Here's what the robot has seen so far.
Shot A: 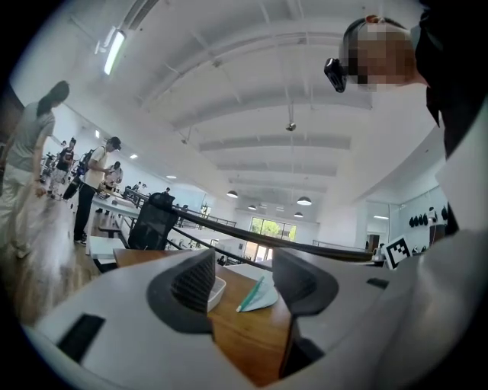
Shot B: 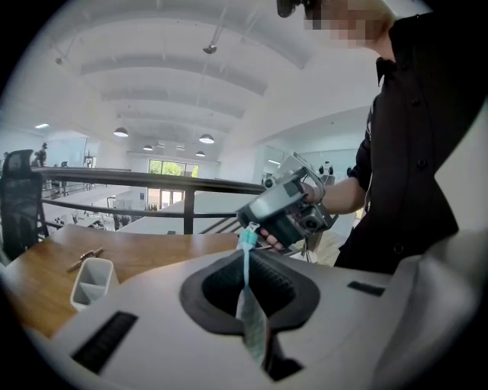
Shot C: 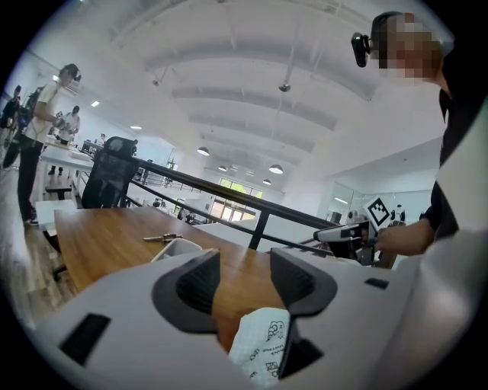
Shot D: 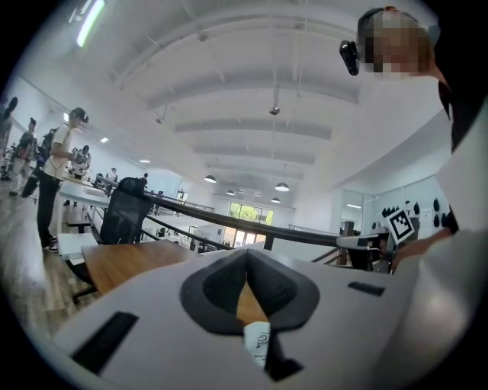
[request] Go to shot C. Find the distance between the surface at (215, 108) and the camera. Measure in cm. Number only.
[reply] 346
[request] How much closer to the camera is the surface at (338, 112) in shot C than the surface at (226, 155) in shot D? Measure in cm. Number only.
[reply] 269
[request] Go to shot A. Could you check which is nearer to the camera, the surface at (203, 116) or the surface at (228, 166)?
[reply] surface at (203, 116)
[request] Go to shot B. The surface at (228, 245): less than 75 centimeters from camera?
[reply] Yep
